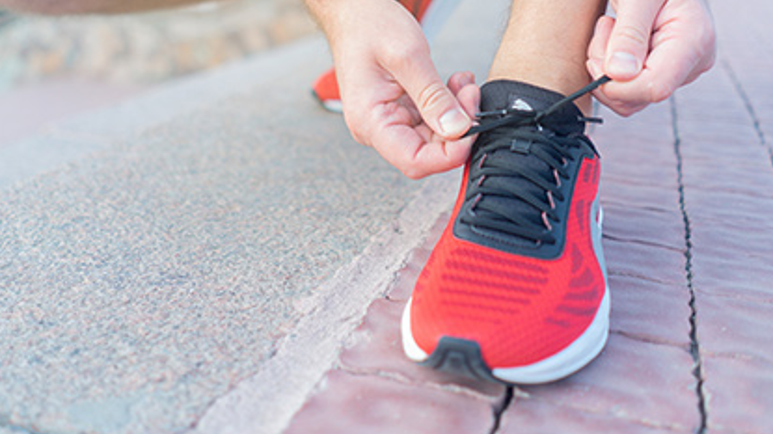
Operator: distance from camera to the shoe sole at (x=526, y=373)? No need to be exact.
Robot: about 51 centimeters
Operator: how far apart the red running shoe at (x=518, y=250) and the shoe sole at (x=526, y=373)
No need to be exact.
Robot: about 7 centimeters
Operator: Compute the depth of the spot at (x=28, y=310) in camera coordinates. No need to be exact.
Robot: about 58 centimeters
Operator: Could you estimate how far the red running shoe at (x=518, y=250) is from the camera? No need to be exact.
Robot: about 55 centimeters
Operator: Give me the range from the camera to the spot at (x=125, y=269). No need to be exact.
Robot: about 63 centimeters
